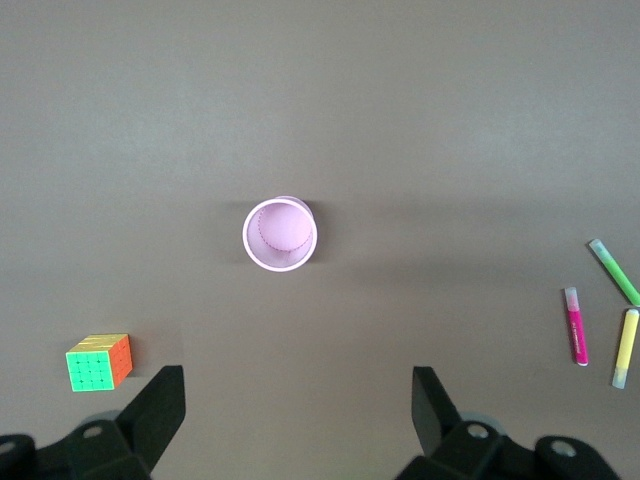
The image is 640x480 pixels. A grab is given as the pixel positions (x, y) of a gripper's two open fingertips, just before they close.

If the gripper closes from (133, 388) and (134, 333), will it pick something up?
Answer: No

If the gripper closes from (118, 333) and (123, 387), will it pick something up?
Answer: Yes

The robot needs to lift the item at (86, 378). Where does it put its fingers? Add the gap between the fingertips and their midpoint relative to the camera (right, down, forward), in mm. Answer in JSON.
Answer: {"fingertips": [[114, 332], [124, 388]], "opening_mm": 89, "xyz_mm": [-300, 171, 567]}

